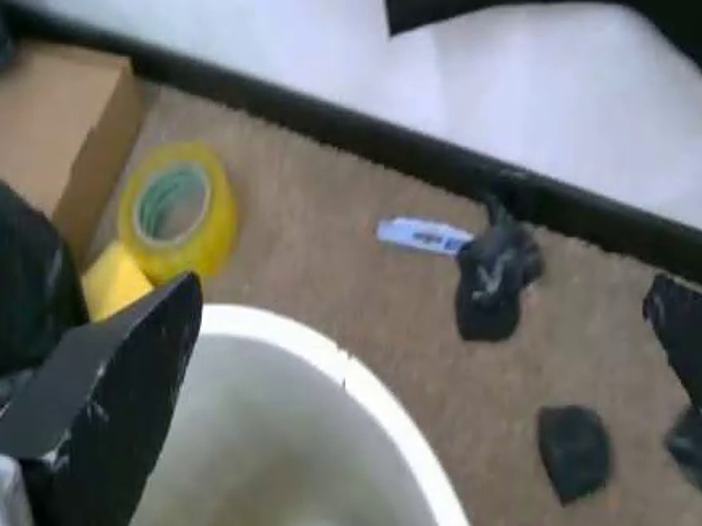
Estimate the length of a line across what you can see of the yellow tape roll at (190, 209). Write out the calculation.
Real size ≈ 12.7 cm
Opposite edges: (118, 220), (234, 204)
Size in the image = √((234 - 118)² + (220 - 204)²) = 117 px
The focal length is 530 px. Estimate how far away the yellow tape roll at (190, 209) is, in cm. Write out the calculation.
Depth = focal length × real size / size in the image = 530 × 12.7 / 117 = 57.5 cm
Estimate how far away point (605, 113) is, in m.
0.420
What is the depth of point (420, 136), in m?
0.536
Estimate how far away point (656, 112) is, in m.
0.398
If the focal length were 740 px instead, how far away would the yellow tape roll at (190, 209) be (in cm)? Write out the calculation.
Depth = focal length × real size / size in the image = 740 × 12.7 / 117 = 80.3 cm
